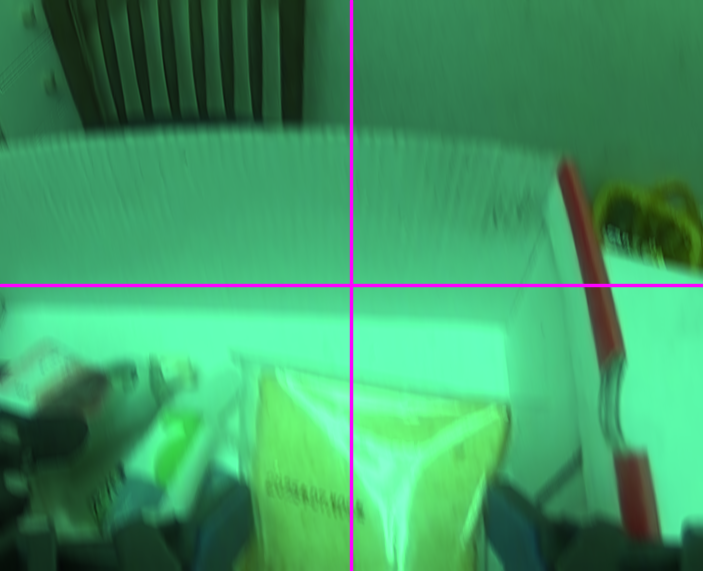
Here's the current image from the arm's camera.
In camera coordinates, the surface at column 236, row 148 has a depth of 8 inches.
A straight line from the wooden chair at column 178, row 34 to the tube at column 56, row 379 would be 35 inches long.
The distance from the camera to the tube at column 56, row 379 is 7 inches.
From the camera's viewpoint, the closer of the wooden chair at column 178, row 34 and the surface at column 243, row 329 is the surface at column 243, row 329.
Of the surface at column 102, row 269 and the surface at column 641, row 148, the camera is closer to the surface at column 102, row 269.
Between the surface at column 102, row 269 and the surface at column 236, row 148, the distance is 4 inches.
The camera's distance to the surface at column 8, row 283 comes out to 11 inches.
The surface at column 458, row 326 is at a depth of 11 inches.
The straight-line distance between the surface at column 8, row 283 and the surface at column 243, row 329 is 5 inches.
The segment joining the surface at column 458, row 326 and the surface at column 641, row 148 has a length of 38 inches.
